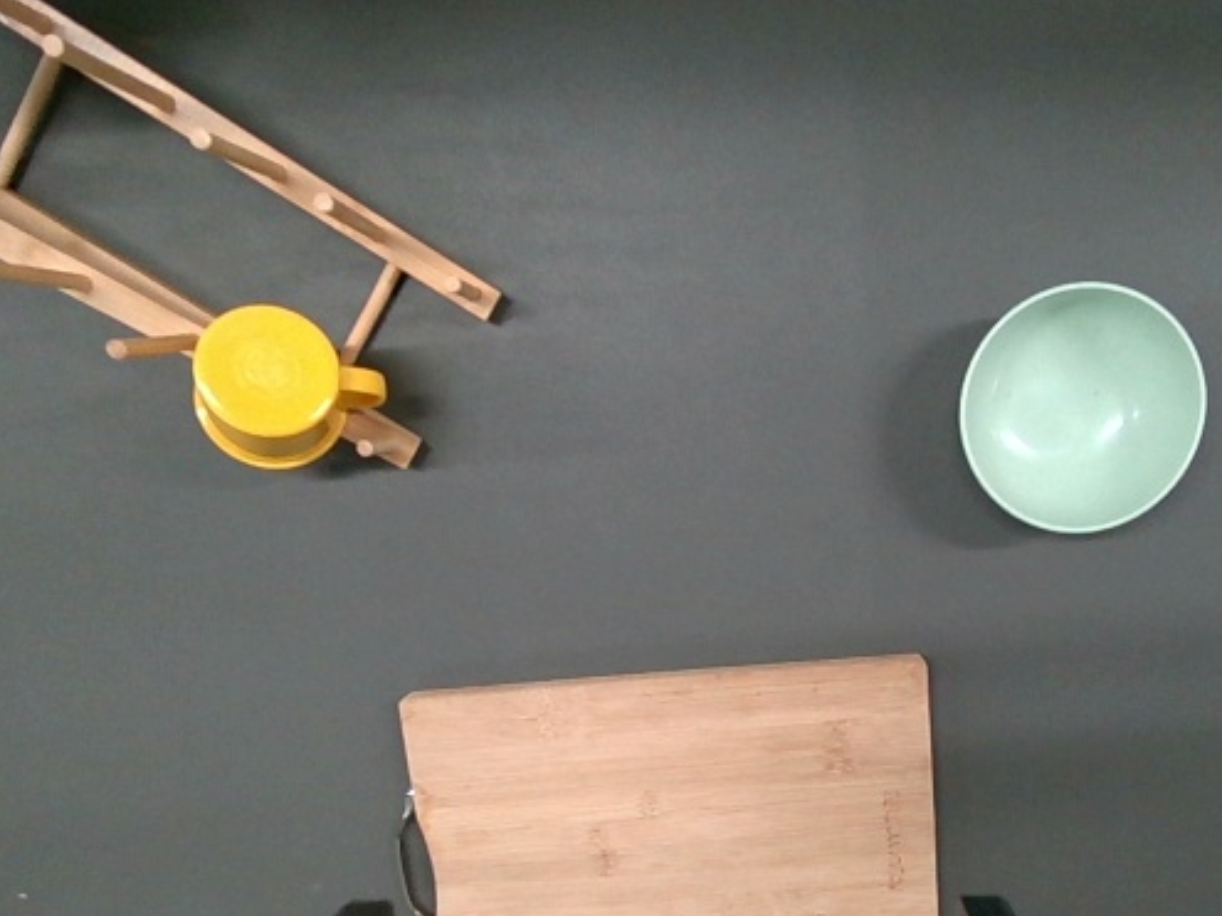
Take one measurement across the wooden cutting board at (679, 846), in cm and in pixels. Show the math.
Physical size ≈ 32.4 cm
Edge pixels: (432, 865), (931, 828)
Size in the image = √((931 − 432)² + (865 − 828)²) = 500 px
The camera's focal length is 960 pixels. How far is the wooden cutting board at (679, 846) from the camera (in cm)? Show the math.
Depth = focal length × physical size / size in the image = 960 × 32.4 / 500 = 62.2 cm
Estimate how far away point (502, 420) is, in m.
0.579
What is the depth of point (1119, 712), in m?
0.609
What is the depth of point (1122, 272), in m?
0.559
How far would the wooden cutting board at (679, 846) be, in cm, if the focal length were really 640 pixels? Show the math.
Depth = focal length × physical size / size in the image = 640 × 32.4 / 500 = 41.5 cm
